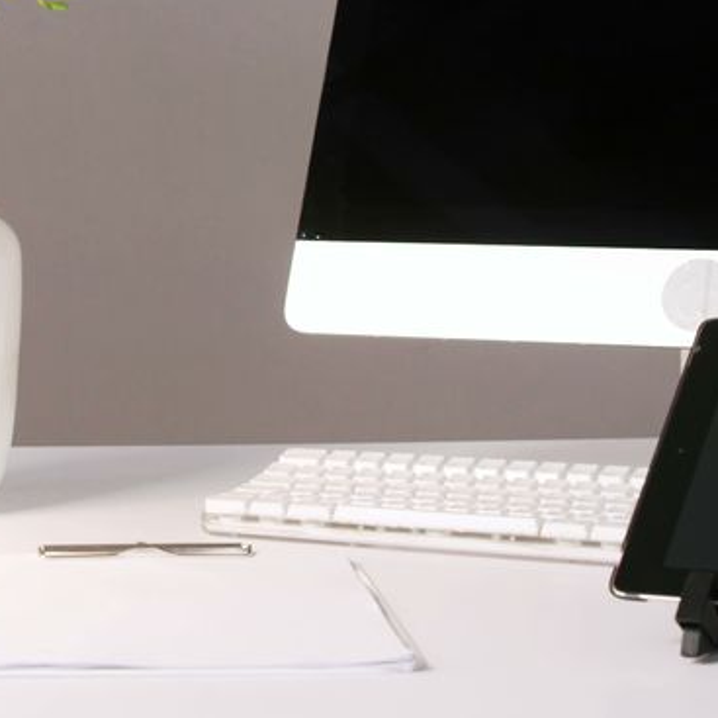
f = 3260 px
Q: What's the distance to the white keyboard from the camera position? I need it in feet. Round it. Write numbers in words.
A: six feet
